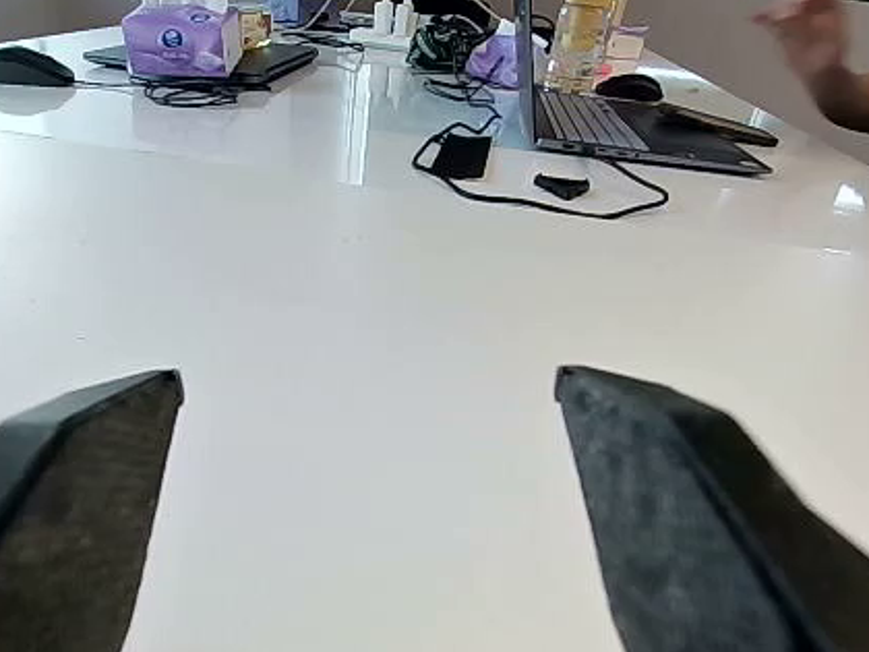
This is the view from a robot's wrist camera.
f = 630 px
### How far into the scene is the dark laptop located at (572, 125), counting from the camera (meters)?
0.721 meters

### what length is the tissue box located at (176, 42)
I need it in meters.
0.128 meters

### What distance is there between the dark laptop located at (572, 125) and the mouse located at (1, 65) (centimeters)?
62.3 centimeters

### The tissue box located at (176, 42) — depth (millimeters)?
708 millimeters

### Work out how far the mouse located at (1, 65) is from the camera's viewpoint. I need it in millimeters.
663 millimeters

